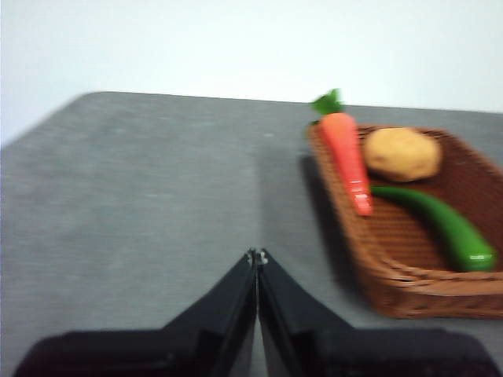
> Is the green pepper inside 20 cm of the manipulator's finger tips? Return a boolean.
false
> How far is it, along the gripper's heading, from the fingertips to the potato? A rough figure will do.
about 29 cm
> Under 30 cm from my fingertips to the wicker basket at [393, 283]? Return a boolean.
true
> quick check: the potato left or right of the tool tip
right
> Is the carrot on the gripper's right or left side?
right
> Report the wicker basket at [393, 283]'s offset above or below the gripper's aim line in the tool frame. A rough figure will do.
6 cm down
